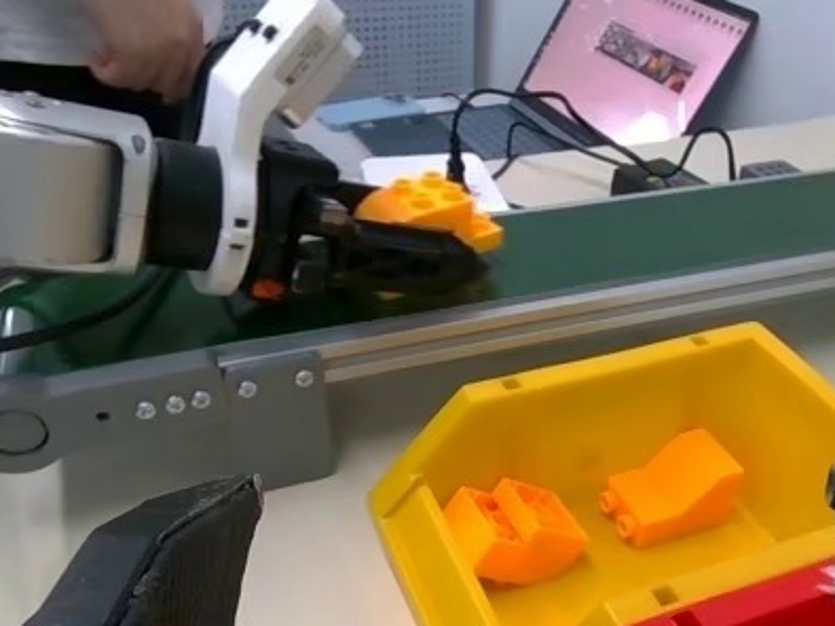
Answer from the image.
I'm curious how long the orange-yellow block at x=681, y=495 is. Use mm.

About 55mm.

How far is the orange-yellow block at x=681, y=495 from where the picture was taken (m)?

About 0.343m.

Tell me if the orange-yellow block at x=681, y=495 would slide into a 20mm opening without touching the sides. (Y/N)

N.

